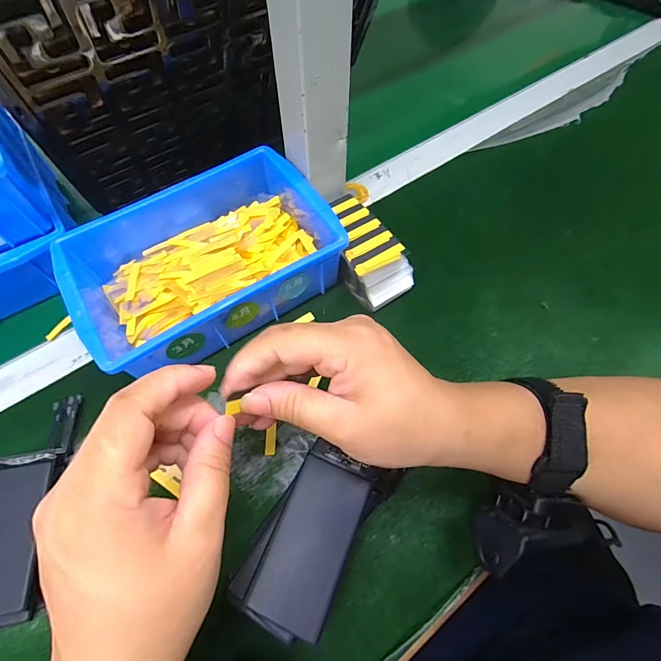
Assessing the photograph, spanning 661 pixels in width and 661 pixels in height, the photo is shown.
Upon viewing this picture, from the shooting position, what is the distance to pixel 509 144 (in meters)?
0.42

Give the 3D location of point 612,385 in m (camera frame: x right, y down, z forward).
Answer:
(0.173, 0.034, 0.223)

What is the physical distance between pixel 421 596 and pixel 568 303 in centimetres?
25.9

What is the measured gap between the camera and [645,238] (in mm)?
363

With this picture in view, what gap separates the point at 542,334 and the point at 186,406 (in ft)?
0.94

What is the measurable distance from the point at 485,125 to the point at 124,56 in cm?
39.8

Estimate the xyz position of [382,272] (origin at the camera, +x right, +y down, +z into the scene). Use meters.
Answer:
(0.042, -0.048, 0.298)

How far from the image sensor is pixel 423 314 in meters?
0.32

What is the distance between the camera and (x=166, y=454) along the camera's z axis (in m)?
0.18

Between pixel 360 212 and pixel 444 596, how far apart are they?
289 mm

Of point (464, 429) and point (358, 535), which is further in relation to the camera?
point (358, 535)

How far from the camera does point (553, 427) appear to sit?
0.618 feet

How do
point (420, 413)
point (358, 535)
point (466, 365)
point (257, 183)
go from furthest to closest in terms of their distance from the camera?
point (257, 183) > point (466, 365) > point (358, 535) > point (420, 413)

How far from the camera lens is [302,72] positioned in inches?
9.32

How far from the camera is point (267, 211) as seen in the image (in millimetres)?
343

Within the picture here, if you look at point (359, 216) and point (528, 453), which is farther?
point (359, 216)

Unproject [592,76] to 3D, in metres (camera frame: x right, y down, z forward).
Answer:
(0.346, -0.335, 0.479)

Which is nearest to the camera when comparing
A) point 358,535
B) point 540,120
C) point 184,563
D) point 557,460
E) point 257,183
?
point 184,563

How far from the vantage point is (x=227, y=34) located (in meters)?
0.27

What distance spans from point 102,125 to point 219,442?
0.26m

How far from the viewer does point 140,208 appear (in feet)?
1.01

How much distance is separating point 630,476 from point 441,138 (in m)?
0.40
